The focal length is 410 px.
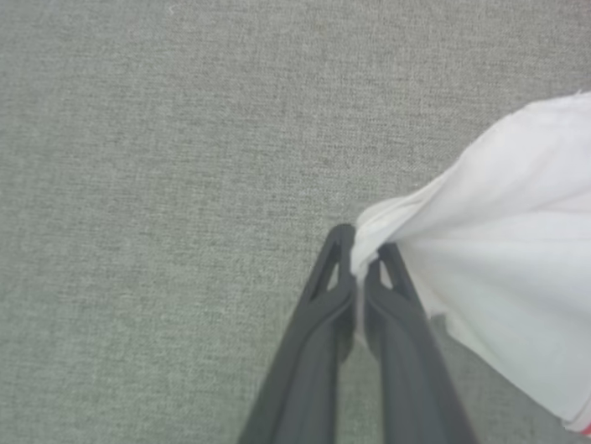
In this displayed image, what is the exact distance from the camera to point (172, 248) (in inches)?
6.57

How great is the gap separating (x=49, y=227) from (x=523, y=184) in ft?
0.581

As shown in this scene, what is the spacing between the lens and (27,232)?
18.2 centimetres

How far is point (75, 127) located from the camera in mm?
191

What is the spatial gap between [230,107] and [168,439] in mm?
126

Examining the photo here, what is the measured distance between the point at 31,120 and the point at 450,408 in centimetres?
20.8

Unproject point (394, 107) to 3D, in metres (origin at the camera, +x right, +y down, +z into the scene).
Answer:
(0.040, -0.047, 0.164)

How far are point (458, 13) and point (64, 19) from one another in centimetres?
18.8

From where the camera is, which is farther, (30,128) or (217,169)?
(30,128)

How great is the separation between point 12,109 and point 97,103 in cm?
4.1

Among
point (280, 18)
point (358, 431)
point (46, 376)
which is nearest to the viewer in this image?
point (358, 431)

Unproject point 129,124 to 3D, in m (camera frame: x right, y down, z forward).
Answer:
(-0.068, -0.041, 0.186)

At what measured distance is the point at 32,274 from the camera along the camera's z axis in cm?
17.7

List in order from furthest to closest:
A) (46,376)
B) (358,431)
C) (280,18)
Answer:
(280,18) > (46,376) > (358,431)

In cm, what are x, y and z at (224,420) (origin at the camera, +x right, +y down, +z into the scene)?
(-2.4, 6.8, 14.9)

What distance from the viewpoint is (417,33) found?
0.566 feet

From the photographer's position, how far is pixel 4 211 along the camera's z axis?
188 millimetres

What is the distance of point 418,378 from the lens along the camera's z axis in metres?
0.063

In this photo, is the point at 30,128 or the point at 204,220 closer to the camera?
the point at 204,220

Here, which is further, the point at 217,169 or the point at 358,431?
the point at 217,169

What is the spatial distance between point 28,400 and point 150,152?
0.100 meters

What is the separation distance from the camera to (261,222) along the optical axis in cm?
16.2

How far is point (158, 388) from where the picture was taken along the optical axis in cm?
15.6
